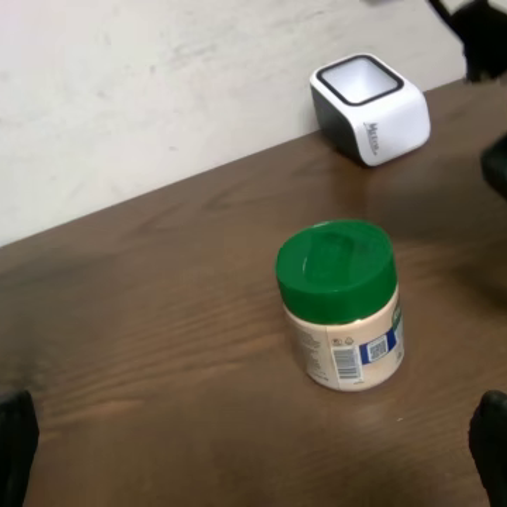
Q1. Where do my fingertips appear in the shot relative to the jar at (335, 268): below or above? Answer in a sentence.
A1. The fingertips appear below the jar at (335, 268) in the shot.

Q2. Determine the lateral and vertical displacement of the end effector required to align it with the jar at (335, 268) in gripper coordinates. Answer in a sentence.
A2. The gripper should go 4.7 cm to the right and 4.3 cm down.

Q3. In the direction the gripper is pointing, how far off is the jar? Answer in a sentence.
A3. I'd say 14.8 cm.

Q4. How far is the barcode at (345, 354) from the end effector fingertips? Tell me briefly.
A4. About 17.1 cm straight-line.

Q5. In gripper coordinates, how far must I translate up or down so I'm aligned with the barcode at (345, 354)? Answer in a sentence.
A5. Move 9.1 cm down.

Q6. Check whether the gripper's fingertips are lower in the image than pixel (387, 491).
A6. No.

